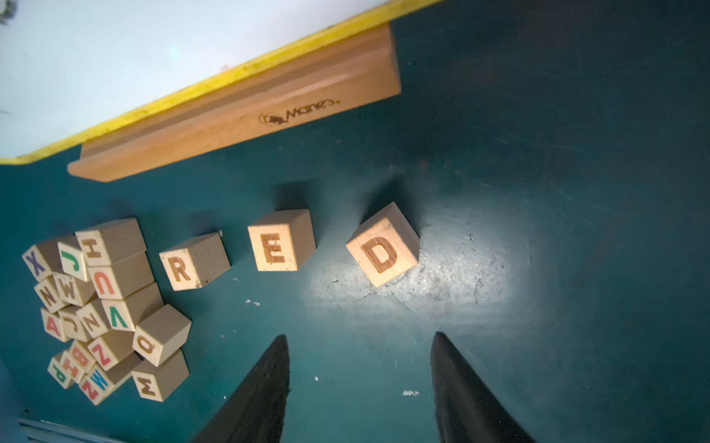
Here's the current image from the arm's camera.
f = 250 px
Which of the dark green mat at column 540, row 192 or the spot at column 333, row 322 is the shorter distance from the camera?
It looks like the dark green mat at column 540, row 192 is nearer.
